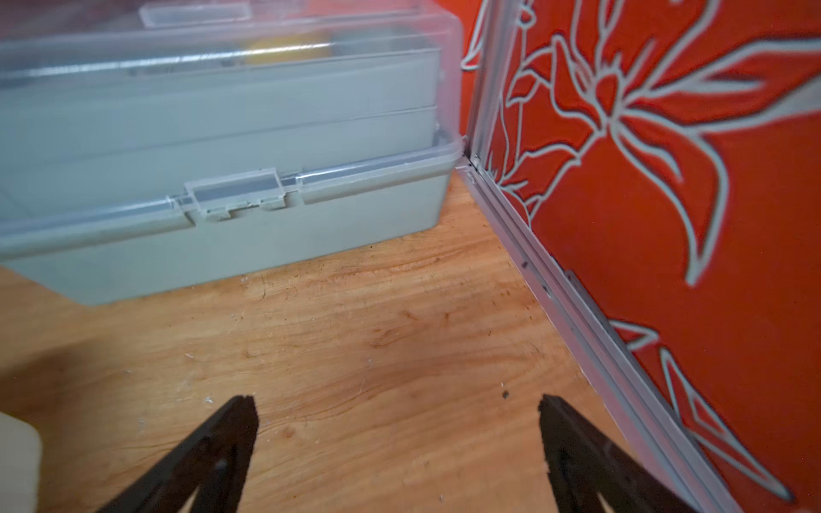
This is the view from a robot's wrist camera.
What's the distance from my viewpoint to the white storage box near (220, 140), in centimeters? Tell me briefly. Roughly 25.8 centimetres.
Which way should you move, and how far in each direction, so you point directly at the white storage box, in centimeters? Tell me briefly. That's 16.6 centimetres left and 5.7 centimetres up.
